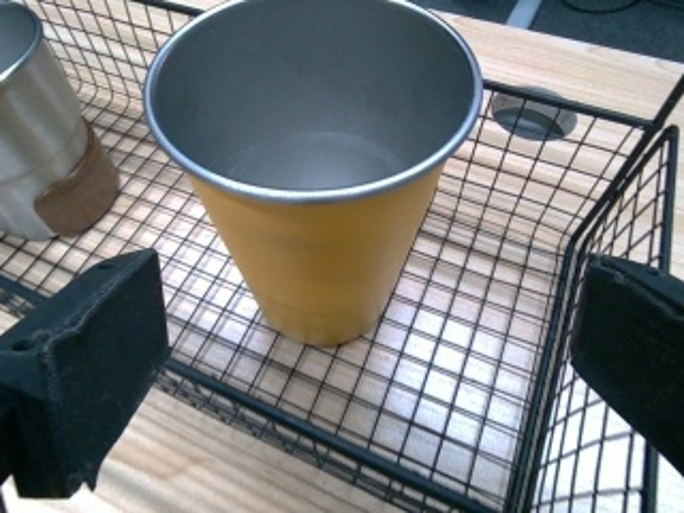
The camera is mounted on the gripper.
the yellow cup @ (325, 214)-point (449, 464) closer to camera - the yellow cup @ (325, 214)
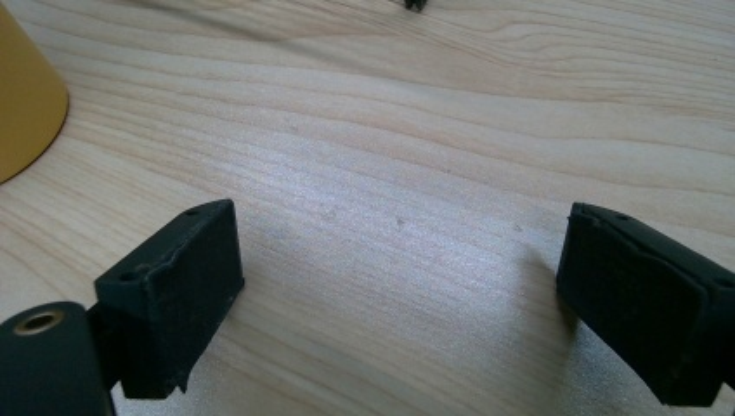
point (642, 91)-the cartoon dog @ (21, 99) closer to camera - the cartoon dog @ (21, 99)
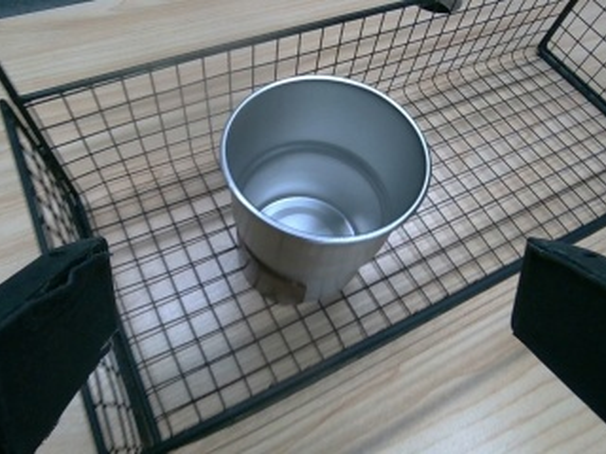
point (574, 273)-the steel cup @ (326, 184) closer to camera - point (574, 273)
